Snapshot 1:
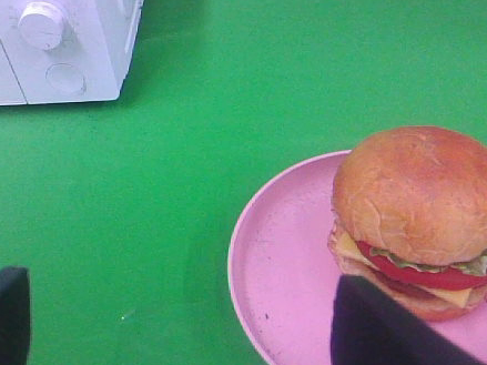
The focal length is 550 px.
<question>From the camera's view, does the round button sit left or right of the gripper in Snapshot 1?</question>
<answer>left</answer>
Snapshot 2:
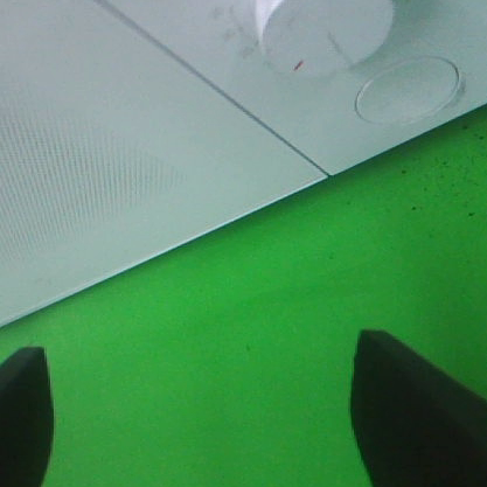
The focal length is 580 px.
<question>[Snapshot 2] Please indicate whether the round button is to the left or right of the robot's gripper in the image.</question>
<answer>right</answer>
